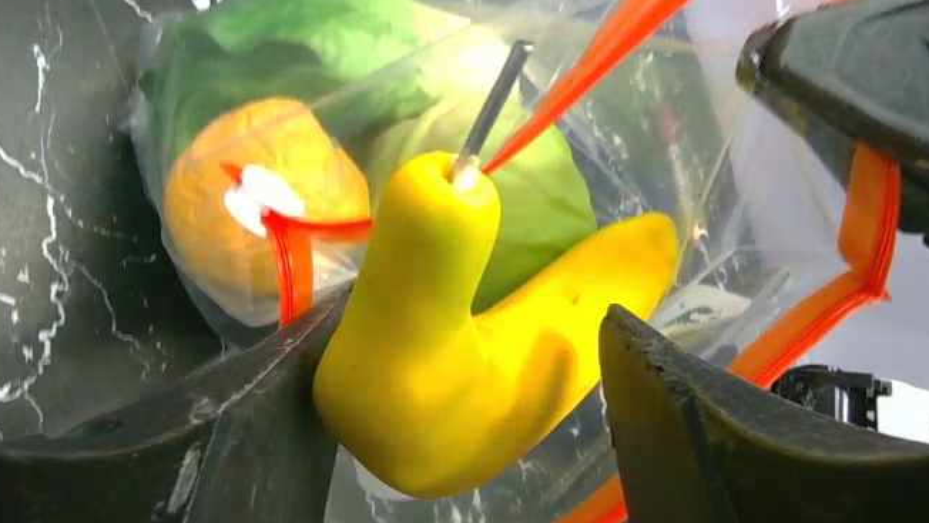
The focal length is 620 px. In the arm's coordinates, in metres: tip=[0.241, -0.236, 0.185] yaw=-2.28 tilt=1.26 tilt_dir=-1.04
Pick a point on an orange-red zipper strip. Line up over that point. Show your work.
Orange-red zipper strip: at (658, 0)
Going straight down, the gripper lands at: (473, 311)
Gap right in the picture ~ -0.004 m
Gap up in the picture ~ 0.056 m
Picture right, in the arm's axes = (cos(yaw), sin(yaw)) = (cos(-2.28), sin(-2.28)) = (-0.651, -0.759)
Picture up, in the arm's axes = (-sin(yaw), cos(yaw)) = (0.759, -0.651)
Move = gap right * picture right + gap up * picture up = -0.004 * (-0.651, -0.759) + 0.056 * (0.759, -0.651) = (0.045, -0.033) m
Goal = tip + move = (0.241, -0.236) + (0.045, -0.033) = (0.286, -0.269) m
Distance to move = sqrt(0.045**2 + (-0.033)**2) = 0.056 m
Already lined up (within 0.02 m)? 0.056 >= 0.02, so no
